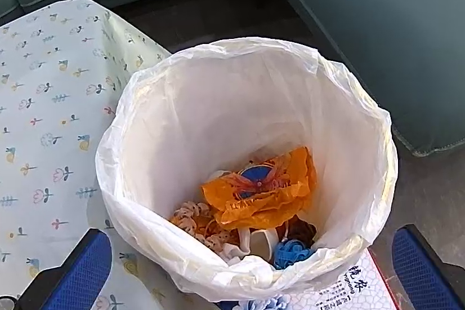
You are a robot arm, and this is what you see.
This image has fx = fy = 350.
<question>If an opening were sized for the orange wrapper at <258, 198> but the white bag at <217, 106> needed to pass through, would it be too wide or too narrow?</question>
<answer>Too narrow</answer>
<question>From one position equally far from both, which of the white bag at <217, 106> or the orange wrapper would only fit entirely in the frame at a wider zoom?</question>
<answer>The white bag</answer>
